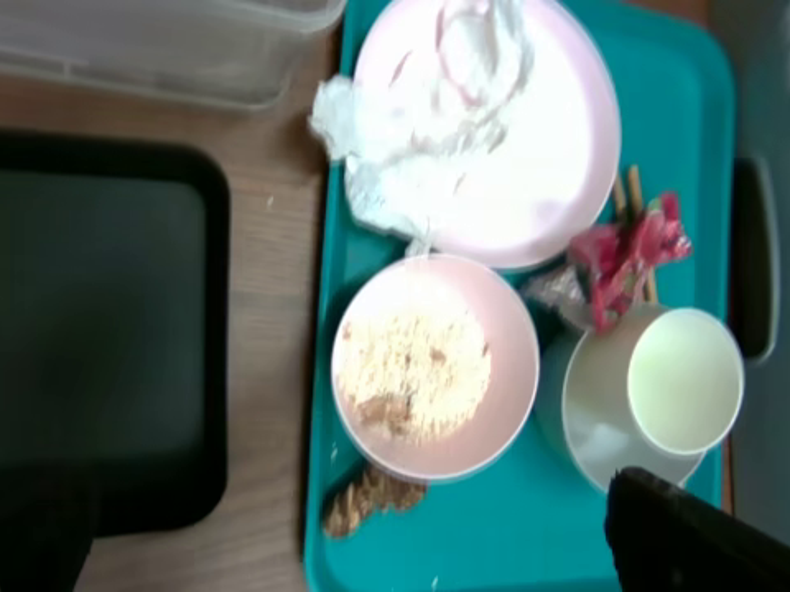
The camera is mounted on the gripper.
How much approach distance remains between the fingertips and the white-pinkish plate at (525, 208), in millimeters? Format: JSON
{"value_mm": 270}
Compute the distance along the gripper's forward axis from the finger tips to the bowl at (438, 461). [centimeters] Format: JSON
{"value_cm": 15.4}
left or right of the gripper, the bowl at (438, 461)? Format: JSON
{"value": "right"}
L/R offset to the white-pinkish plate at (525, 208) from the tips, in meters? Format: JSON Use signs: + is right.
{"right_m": 0.113}
